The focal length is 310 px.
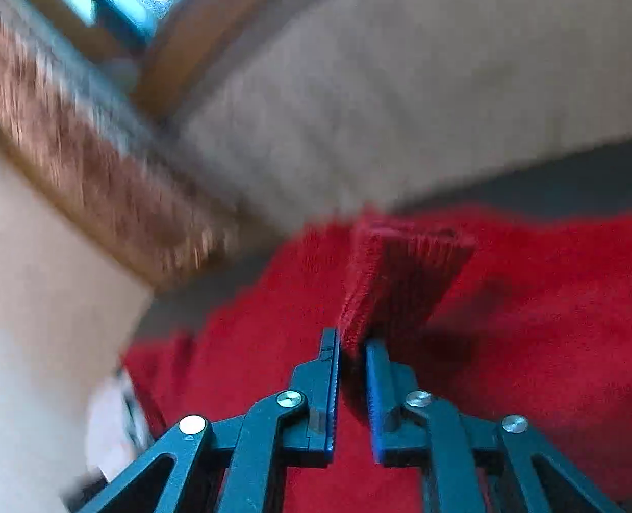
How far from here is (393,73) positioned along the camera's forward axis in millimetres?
410

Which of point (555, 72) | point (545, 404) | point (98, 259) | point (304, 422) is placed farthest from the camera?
point (98, 259)

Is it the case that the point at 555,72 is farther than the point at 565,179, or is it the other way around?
the point at 555,72

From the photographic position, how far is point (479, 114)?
1.355 ft

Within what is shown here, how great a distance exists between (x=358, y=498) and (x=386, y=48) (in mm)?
526

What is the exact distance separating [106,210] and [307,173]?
1.739 feet

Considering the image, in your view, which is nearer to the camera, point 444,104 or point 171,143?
point 444,104

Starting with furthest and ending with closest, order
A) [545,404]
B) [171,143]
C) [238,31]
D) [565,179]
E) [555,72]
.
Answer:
[171,143], [238,31], [555,72], [565,179], [545,404]

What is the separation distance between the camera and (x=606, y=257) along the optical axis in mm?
155

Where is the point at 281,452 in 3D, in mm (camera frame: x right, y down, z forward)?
(-9, 47, 65)

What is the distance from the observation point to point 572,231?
7.28 inches

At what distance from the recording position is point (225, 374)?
377 millimetres

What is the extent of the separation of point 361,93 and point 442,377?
43.8 cm

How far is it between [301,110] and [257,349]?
0.404m

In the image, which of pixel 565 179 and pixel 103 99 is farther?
pixel 103 99

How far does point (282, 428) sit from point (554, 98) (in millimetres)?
528

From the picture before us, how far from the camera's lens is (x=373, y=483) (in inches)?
7.22

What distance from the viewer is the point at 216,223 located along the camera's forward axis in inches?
24.57

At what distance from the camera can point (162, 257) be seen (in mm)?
783

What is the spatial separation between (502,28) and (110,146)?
70.4 centimetres

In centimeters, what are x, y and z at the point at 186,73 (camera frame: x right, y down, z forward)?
(-25.8, -34.8, 49.6)

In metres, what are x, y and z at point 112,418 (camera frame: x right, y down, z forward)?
(-0.399, 0.306, 0.449)

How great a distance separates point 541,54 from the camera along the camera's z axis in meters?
0.282
